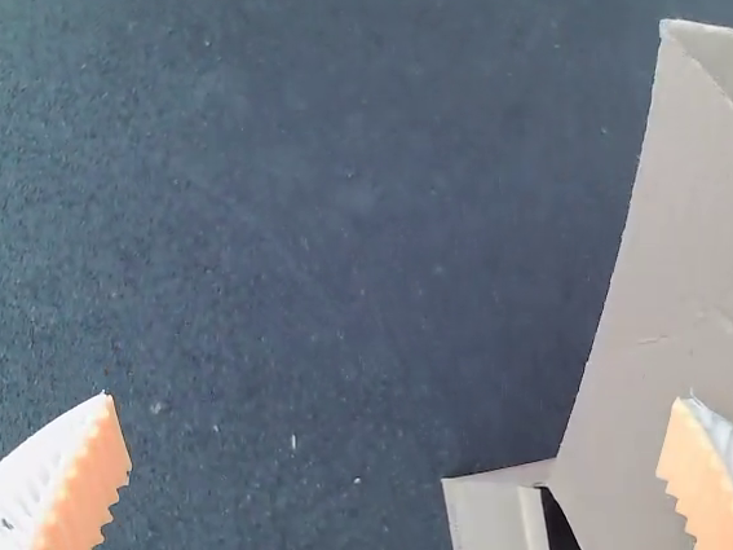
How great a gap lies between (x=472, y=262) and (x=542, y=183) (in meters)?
0.05

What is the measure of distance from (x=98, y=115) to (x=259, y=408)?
14.1 cm

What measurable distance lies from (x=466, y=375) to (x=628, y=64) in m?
0.18

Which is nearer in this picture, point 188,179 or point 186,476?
point 186,476

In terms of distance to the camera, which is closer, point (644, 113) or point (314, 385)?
point (314, 385)

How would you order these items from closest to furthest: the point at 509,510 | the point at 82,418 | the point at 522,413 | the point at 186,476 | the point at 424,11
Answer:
the point at 82,418 → the point at 509,510 → the point at 186,476 → the point at 522,413 → the point at 424,11

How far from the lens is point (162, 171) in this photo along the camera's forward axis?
27.7cm

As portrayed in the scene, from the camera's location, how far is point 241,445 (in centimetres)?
25.4

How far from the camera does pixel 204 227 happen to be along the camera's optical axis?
0.27 m

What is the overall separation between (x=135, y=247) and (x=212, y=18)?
11.3 centimetres

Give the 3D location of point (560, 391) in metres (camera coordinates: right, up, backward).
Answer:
(0.078, -0.047, -0.278)

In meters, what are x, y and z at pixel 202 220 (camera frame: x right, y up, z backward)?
(-0.065, 0.022, -0.274)

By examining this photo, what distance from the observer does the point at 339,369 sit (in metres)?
0.27

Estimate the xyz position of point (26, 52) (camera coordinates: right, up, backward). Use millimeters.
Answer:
(-162, 106, -282)

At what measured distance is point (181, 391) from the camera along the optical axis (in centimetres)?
25.5

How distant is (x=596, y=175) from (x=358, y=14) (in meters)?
0.13

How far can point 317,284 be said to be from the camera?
274 mm

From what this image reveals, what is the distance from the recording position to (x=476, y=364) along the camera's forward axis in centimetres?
27.6

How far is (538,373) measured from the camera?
0.28 m

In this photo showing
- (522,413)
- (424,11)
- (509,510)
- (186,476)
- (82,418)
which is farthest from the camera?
(424,11)

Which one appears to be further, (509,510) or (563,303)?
(563,303)

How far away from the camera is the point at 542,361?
0.919 ft

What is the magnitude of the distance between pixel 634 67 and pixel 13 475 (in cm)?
33.3
